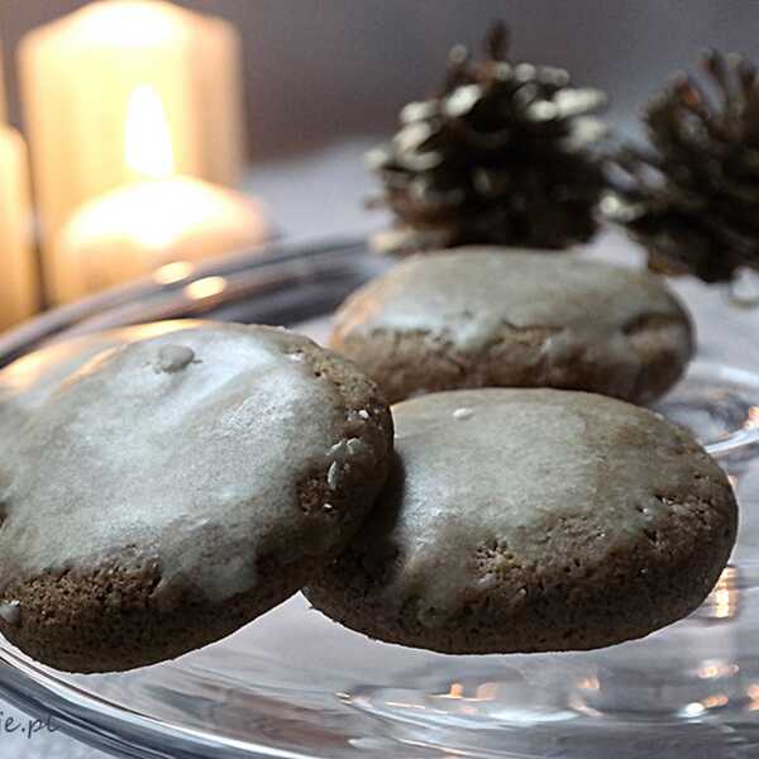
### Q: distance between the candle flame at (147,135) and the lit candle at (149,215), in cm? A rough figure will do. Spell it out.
four centimetres

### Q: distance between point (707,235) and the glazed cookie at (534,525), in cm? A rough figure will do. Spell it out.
fifteen centimetres

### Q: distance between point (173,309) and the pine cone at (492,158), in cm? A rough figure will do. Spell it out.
eight centimetres

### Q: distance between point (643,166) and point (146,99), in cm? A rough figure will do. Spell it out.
sixteen centimetres

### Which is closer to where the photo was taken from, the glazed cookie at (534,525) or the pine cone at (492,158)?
the glazed cookie

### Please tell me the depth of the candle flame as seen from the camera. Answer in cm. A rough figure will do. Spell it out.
sixty-one centimetres

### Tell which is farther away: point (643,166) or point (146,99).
point (146,99)

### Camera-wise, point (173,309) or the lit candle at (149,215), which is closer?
point (173,309)

